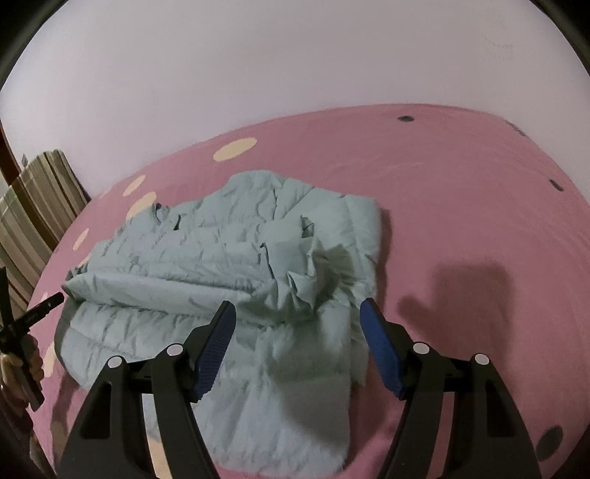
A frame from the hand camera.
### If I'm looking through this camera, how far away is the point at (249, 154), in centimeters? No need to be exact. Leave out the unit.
42

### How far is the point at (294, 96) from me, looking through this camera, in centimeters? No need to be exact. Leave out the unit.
50

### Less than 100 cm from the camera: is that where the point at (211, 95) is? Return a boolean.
true

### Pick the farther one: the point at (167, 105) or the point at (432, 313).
point at (167, 105)

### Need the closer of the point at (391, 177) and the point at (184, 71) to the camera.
point at (391, 177)

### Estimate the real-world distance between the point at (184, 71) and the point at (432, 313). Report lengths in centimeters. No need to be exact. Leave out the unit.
77

